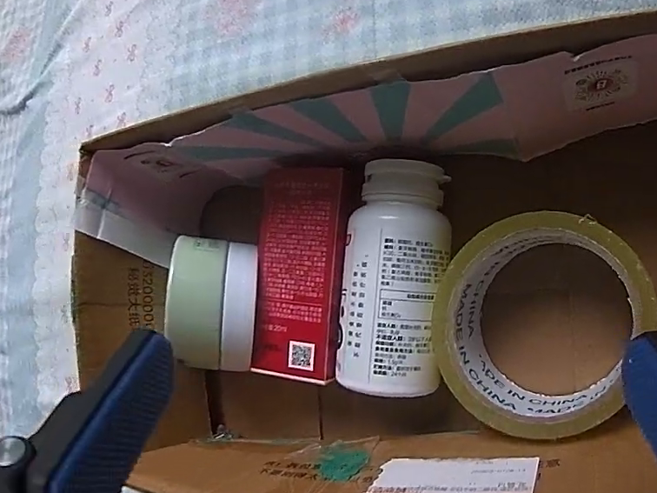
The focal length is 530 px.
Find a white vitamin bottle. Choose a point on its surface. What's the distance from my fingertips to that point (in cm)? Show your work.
Where the fingertips would meet: pixel (398, 333), depth ~ 12.9 cm
White vitamin bottle: pixel (400, 237), depth ~ 23.1 cm
Forward = object depth - fingertip depth = 23.1 - 12.9 = 10.2 cm
Right of the fingertips ~ 0.1 cm
Down from the fingertips ~ -1.4 cm
Total distance = sqrt(forward**2 + right**2 + down**2) = sqrt(10.2**2 + 0.1**2 + (-1.4)**2) = 10.3 cm
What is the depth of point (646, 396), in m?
0.099
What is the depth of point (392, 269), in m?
0.228
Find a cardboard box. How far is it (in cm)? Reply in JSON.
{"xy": [288, 457], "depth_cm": 23.1}
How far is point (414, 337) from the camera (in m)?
0.225
